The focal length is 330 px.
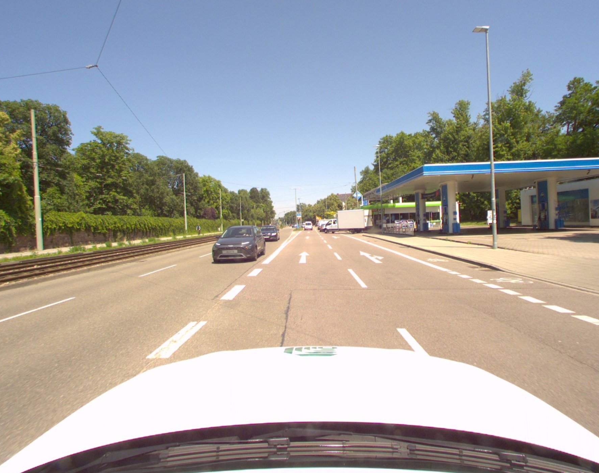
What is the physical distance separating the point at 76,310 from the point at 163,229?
44550 millimetres

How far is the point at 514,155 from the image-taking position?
163ft

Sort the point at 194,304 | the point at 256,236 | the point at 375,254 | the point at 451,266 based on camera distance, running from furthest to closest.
the point at 375,254
the point at 256,236
the point at 451,266
the point at 194,304

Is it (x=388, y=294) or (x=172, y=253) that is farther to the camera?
(x=172, y=253)

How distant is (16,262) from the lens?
57.6 feet

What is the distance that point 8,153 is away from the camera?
2783 centimetres

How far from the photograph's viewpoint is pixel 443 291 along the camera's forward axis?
7199 mm

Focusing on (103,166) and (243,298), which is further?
(103,166)

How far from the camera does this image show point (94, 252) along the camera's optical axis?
74.4ft

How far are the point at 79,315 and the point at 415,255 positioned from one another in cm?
1291

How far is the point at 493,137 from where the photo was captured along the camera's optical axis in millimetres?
14872

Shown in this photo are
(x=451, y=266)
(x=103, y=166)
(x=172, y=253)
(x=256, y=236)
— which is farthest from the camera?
(x=103, y=166)

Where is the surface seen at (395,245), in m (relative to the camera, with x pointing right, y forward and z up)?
(6.36, 21.62, -0.55)

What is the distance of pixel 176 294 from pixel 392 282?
5.14 metres

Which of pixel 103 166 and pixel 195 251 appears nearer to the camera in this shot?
pixel 195 251

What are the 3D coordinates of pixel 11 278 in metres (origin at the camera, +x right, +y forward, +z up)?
(-9.50, 11.11, -1.34)

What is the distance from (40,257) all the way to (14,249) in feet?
23.0

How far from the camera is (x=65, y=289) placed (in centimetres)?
888

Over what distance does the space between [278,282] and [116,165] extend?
4907 cm

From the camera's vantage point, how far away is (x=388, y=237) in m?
28.2

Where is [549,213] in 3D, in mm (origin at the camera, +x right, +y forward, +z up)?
(22382, 28800, 2084)

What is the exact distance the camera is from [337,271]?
33.5ft

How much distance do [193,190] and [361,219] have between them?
1714 inches
